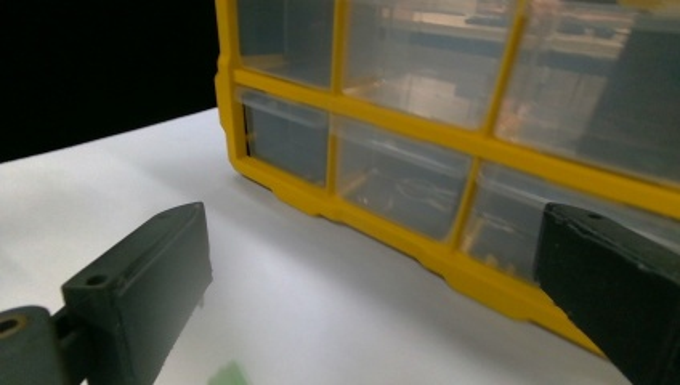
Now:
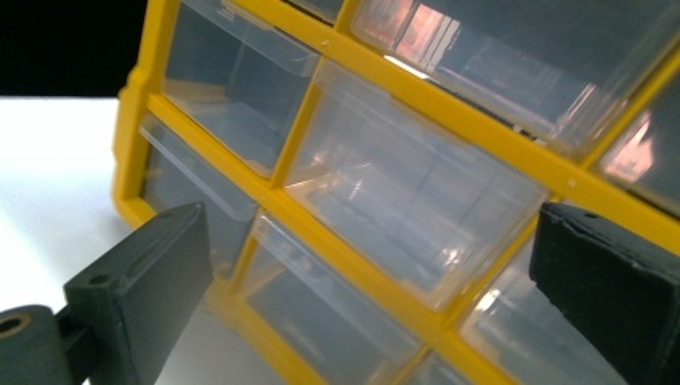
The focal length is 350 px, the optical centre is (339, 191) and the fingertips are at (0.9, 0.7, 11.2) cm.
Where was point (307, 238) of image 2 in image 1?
[368, 117]
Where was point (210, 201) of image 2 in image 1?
[295, 123]
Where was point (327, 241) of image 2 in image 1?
[384, 113]
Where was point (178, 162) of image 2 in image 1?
[267, 109]
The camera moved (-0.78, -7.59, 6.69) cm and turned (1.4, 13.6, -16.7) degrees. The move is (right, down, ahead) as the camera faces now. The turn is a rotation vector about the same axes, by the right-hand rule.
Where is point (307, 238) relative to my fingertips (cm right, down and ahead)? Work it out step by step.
Same point in image 1: (368, 117)
Lens distortion: small
Corrected for the turn = (368, 117) rotated by (-1.4, -13.6, 16.7) degrees = (305, 125)
Disparity in y = 125 - 238 = -113 px
Pixels from centre = 125 - 191 = -66 px
Depth = (focal length * move down - pixels from centre * move ahead) / disparity = (350 * (-7.59) - (-66) * 6.69) / (-113) = (-2656.5 - (-441.54)) / (-113) = -2214.96 / (-113) = 19.6 cm
Right of the camera = (x - centre x) * depth / focal length = (307 - 339) * 19.6 / 350 = -1.8 cm
Down from the camera = (y - centre y) * depth / focal length = (238 - 191) * 19.6 / 350 = 2.6 cm
Offset = (right, down, depth) - fingertips = (-1.8, 2.6, 19.6) - (0.9, 0.7, 11.2) = (-2.7, 1.9, 8.4) cm
Would the fingertips close on that exact spot? no
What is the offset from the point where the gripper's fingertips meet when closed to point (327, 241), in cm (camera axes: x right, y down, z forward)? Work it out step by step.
Same point in image 1: (384, 113)
Lens distortion: small
Corrected for the turn = (384, 113) rotated by (-1.4, -13.6, 16.7) degrees = (321, 127)
Disparity in y = 127 - 241 = -114 px
Pixels from centre = 127 - 191 = -64 px
Depth = (focal length * move down - pixels from centre * move ahead) / disparity = (350 * (-7.59) - (-64) * 6.69) / (-114) = (-2656.5 - (-428.16)) / (-114) = -2228.34 / (-114) = 19.5 cm
Right of the camera = (x - centre x) * depth / focal length = (327 - 339) * 19.5 / 350 = -0.7 cm
Down from the camera = (y - centre y) * depth / focal length = (241 - 191) * 19.5 / 350 = 2.8 cm
Offset = (right, down, depth) - fingertips = (-0.7, 2.8, 19.5) - (0.9, 0.7, 11.2) = (-1.6, 2.1, 8.3) cm
Would the fingertips close on that exact spot? no
